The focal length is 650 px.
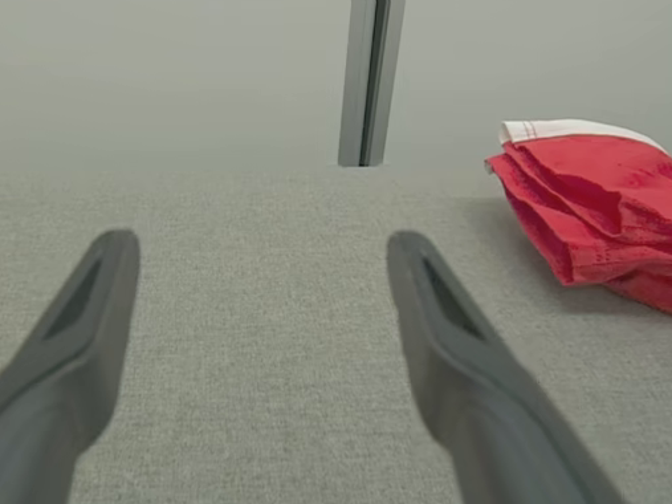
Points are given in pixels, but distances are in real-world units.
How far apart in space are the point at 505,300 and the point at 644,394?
0.269 ft

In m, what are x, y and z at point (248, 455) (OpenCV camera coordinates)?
(-0.035, 0.081, 0.264)

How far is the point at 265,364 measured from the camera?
1.006 ft

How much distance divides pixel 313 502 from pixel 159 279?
161mm

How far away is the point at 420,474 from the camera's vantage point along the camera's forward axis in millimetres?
266

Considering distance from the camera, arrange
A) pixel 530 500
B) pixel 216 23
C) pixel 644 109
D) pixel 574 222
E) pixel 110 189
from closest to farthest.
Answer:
pixel 530 500 → pixel 574 222 → pixel 110 189 → pixel 216 23 → pixel 644 109

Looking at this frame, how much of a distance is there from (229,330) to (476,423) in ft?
0.852

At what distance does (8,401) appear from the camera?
0.071 metres

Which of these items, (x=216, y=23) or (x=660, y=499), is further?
(x=216, y=23)

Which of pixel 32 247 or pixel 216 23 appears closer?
pixel 32 247

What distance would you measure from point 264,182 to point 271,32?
349 mm

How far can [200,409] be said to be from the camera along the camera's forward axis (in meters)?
0.281

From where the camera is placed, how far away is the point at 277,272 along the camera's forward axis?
375 mm

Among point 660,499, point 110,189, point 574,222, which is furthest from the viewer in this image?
point 110,189

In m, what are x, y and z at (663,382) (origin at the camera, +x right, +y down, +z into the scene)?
(0.153, 0.061, 0.321)

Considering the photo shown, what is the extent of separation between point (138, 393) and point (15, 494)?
0.231 meters

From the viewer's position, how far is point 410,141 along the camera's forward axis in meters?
0.881

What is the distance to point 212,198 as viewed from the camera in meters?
0.462

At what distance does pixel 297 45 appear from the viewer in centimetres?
78.6

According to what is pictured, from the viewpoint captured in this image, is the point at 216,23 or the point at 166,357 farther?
the point at 216,23

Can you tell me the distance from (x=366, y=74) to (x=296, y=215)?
44.0 centimetres

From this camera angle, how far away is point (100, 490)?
24.5 centimetres

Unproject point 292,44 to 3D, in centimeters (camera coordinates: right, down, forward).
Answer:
(-5.4, -25.7, 78.4)
